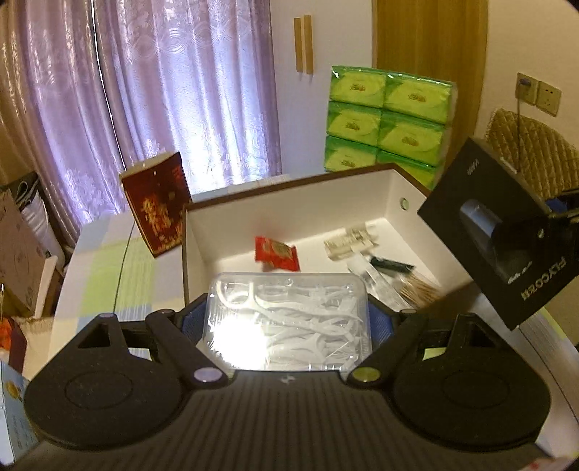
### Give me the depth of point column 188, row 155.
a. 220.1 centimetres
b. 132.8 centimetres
b

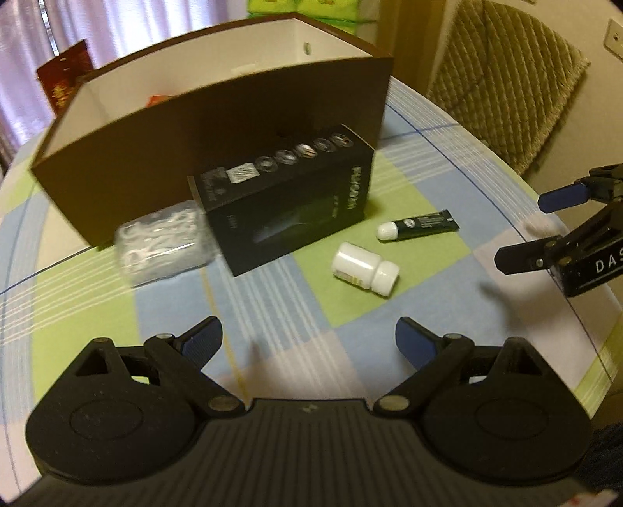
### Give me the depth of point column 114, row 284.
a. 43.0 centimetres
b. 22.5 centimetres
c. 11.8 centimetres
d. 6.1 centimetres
b

